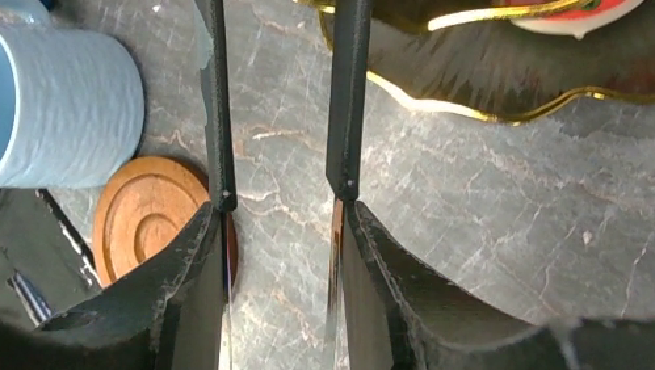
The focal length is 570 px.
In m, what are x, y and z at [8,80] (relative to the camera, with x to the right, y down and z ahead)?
(-0.201, -0.065, 0.340)

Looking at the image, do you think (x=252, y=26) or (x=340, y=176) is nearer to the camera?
(x=340, y=176)

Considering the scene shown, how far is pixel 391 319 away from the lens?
0.084 metres

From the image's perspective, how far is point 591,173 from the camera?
0.783ft

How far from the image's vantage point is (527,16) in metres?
0.212

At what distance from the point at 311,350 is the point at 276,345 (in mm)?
22

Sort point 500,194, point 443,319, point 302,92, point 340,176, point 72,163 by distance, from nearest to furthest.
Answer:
point 443,319, point 340,176, point 500,194, point 302,92, point 72,163

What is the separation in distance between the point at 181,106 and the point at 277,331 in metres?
0.142

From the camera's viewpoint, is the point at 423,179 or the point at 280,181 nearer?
the point at 423,179

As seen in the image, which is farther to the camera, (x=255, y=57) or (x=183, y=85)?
(x=183, y=85)

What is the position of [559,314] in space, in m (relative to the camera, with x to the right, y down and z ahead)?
(0.098, 0.054, 0.249)

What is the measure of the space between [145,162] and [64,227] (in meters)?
0.102

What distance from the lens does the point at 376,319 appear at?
9.9 cm

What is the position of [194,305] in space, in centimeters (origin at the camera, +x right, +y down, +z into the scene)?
(-2.2, 2.0, 9.4)

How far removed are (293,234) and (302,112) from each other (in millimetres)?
65

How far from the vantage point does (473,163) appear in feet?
0.854

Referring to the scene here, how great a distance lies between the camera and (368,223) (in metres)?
0.126

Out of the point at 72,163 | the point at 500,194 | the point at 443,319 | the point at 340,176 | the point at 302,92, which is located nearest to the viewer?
the point at 443,319

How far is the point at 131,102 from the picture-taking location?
336 mm

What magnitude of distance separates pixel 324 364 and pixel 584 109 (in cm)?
17.3

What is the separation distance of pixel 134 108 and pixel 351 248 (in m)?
0.250

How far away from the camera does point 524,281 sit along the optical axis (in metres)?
0.254

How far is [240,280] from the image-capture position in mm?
324
